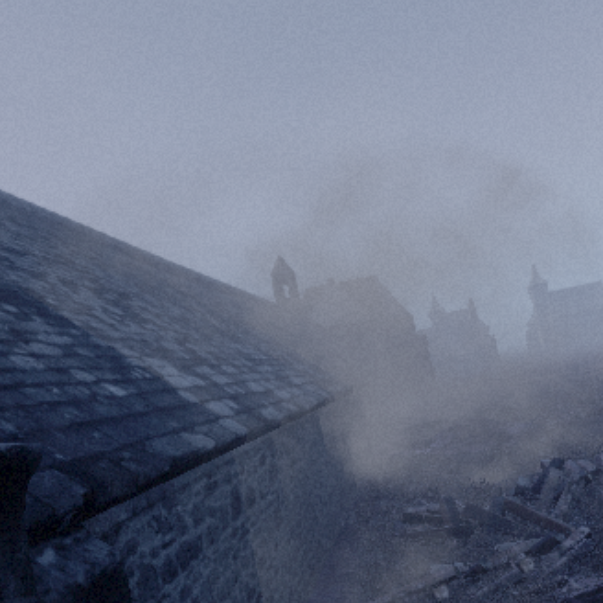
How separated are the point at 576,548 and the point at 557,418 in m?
14.5

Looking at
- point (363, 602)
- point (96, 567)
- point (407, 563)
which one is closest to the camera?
point (96, 567)

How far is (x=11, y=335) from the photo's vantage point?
230 inches

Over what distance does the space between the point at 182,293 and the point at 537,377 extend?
3861 centimetres

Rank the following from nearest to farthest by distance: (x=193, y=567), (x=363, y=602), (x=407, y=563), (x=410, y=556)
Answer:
(x=193, y=567)
(x=363, y=602)
(x=407, y=563)
(x=410, y=556)

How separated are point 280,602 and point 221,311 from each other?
11599 mm

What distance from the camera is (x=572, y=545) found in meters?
7.30

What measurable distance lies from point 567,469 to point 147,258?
16.1 meters

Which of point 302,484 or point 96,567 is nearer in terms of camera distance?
point 96,567

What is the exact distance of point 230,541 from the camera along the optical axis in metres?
6.18

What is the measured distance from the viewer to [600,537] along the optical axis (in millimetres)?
7598

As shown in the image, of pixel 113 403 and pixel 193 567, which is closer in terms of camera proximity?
pixel 193 567

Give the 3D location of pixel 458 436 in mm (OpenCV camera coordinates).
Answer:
(5812, 5020, 20579)

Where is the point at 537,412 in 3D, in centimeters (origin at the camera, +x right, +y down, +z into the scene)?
(915, 433, 2135)

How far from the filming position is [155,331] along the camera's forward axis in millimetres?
9607

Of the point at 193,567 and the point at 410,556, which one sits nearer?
the point at 193,567

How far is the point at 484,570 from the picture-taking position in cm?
687

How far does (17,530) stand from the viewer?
2762mm

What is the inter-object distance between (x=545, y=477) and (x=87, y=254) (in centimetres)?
1059

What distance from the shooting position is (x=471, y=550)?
7.68m

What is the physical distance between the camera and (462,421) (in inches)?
847

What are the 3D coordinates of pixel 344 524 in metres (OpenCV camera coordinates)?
(0.99, 5.07, 12.65)

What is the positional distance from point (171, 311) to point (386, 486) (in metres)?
7.04
